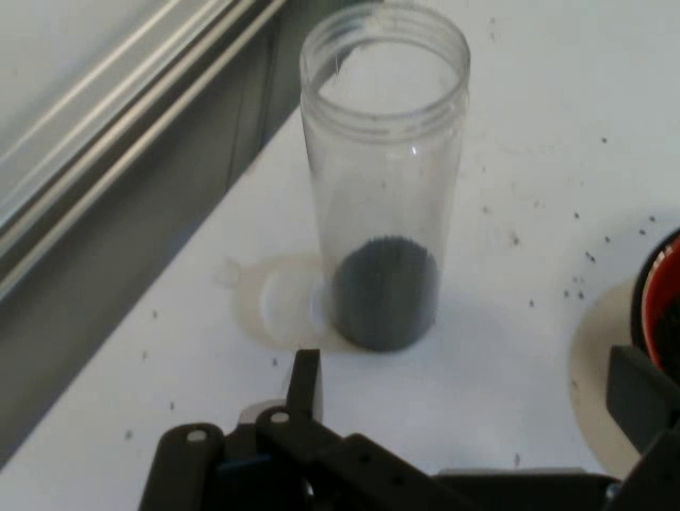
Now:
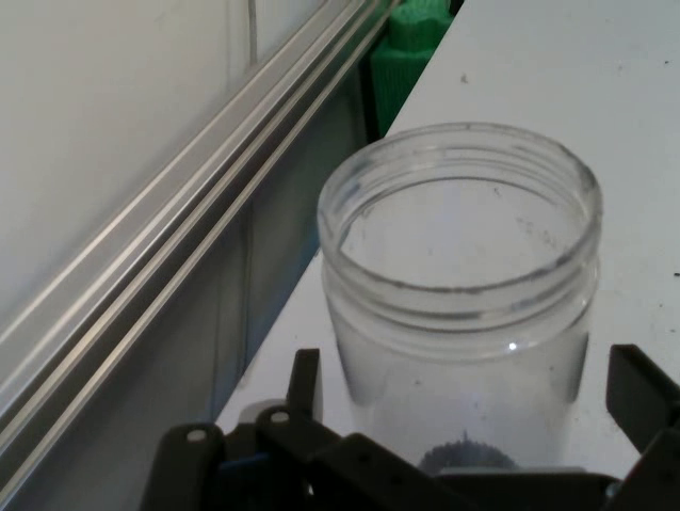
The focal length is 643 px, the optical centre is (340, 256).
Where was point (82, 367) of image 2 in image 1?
[127, 136]
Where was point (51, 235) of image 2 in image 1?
[106, 19]
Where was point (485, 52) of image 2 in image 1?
out of view
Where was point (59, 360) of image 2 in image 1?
[110, 127]
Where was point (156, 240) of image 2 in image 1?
[194, 39]
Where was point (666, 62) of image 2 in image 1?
out of view
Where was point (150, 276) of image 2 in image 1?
[186, 71]
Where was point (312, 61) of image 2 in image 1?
out of view
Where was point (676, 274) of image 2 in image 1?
[604, 141]
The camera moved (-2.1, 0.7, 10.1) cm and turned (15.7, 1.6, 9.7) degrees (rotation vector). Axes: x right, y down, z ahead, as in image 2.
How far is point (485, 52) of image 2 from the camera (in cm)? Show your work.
In image 1: out of view, so can't triangulate
Depth by eye ≈ 58.1 cm
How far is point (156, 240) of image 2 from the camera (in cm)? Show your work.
In image 1: (194, 39)
Lens distortion: small
With the camera's turn undone = (194, 39) rotated by (-15.7, -1.6, -9.7) degrees = (164, 249)
Disparity in y = 249 − 240 = 9 px, too small to triangulate
Depth by eye ≈ 46.7 cm
